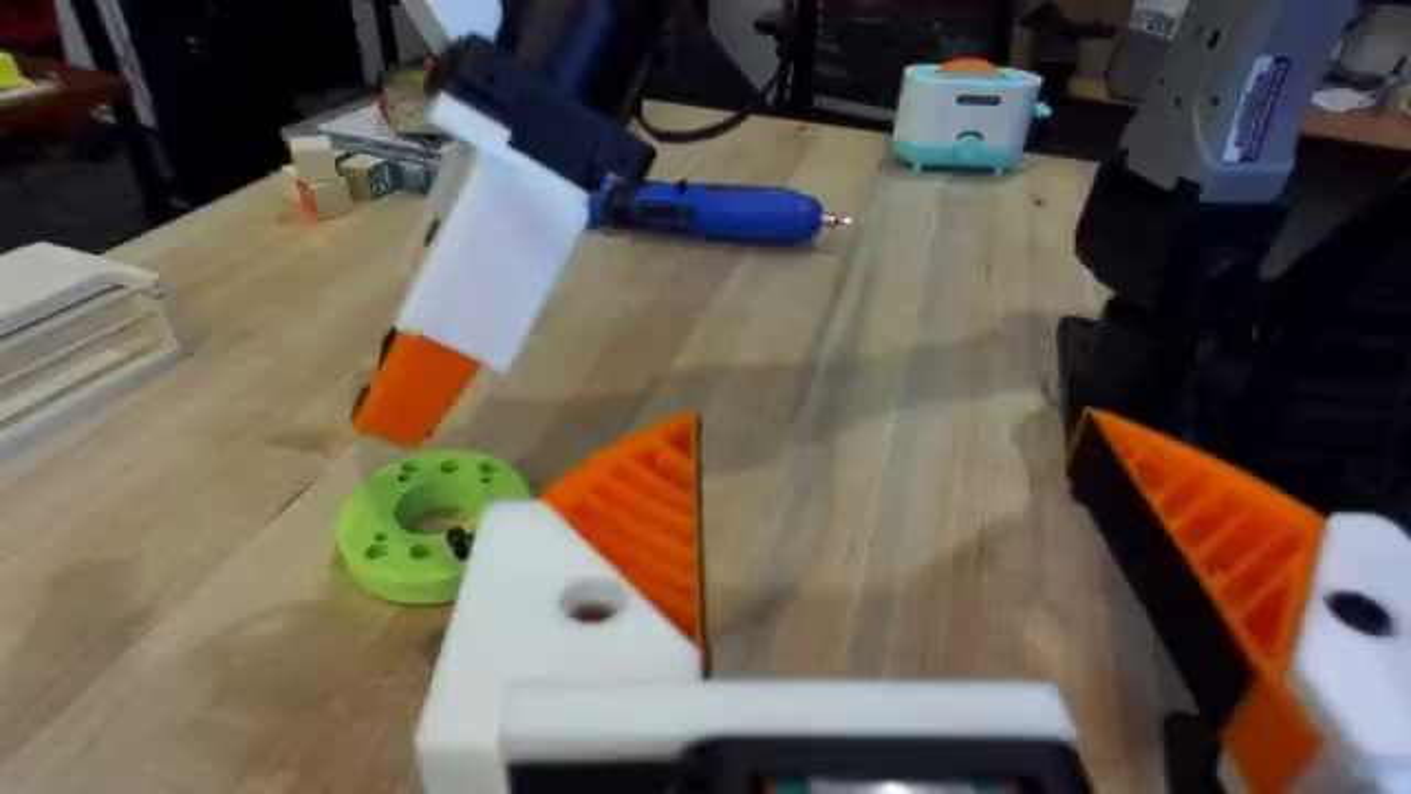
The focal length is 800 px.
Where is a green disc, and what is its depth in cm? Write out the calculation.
Position in the image: (428, 492)
Opposite edges: (369, 590), (472, 452)
Size in pixels = √((472 − 369)² + (590 − 452)²) = 172 px
Real size ≈ 8.5 cm
Depth = focal length × real size ÷ size in pixels = 800 × 8.5 ÷ 172 = 39.5 cm
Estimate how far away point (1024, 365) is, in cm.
53.5
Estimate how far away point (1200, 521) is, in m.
0.16
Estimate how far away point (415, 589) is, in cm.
34.8
